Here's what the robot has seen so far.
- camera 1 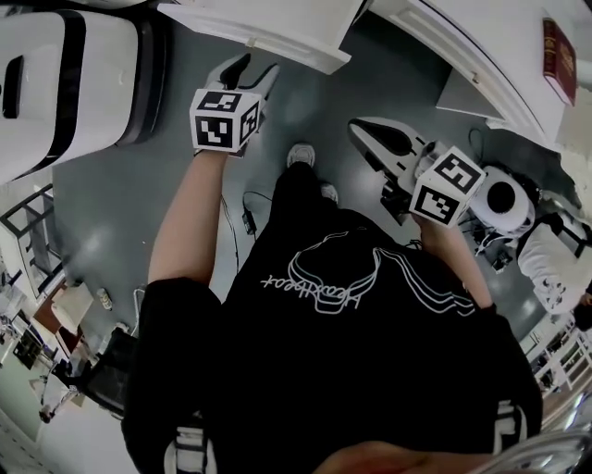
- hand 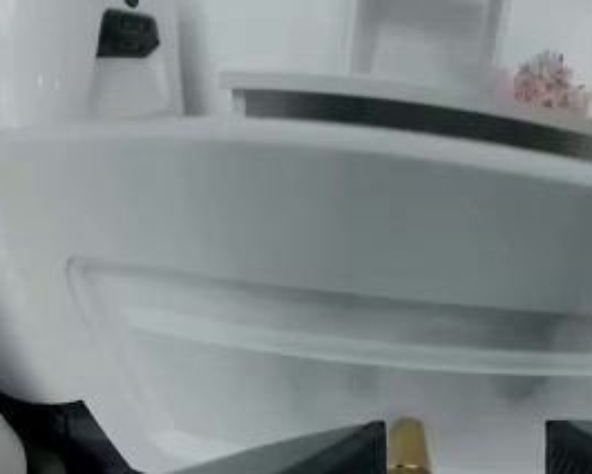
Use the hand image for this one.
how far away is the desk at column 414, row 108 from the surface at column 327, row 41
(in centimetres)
66.7 cm
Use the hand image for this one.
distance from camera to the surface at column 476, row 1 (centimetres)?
65.6 cm
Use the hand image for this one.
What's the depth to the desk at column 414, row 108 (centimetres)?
27.5 cm
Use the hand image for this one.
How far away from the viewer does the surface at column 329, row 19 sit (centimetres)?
80.4 cm
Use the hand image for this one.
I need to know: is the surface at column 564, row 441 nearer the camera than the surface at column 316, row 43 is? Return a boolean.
True
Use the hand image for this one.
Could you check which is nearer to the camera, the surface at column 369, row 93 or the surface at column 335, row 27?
The surface at column 369, row 93
